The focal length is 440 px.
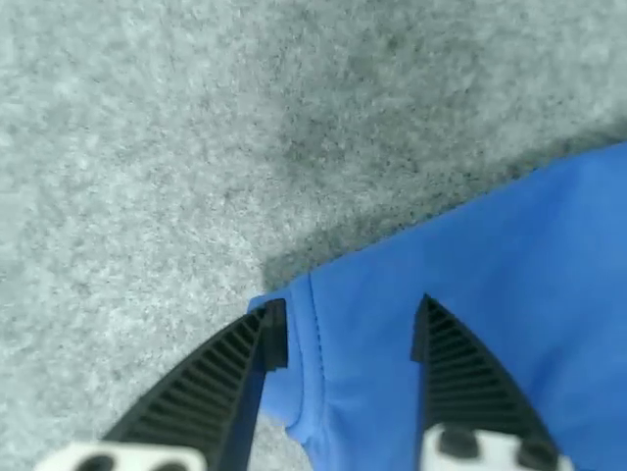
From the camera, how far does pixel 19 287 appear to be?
0.175 metres

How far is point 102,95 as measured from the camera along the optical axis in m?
0.162

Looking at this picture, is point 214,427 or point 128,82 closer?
point 214,427

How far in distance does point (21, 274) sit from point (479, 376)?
17.0cm

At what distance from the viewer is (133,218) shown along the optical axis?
16.9 centimetres

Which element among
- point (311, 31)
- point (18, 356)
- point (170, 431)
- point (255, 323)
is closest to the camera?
point (170, 431)

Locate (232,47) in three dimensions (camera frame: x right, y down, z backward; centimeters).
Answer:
(-2.8, -6.7, -15.6)

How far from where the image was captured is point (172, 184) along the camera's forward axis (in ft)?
0.545

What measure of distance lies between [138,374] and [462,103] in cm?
16.2

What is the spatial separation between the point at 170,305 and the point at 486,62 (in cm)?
14.6

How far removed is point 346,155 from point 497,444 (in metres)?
0.109

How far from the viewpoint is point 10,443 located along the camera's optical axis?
0.190 meters

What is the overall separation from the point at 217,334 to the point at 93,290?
0.088 metres

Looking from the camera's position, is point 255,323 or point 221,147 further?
point 221,147

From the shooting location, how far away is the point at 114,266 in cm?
17.3

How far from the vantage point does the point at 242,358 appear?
0.342 feet

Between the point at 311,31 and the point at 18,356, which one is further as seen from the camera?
the point at 18,356

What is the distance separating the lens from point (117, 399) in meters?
0.183

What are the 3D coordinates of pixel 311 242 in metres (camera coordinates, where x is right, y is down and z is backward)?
(0.000, 0.002, -0.167)

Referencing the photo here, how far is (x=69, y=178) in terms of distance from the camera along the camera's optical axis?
16.7 centimetres

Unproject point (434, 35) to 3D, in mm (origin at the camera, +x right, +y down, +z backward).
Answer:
(42, -69, -153)

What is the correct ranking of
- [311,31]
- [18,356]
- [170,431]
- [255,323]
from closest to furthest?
[170,431]
[255,323]
[311,31]
[18,356]

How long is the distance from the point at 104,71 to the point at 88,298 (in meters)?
0.086
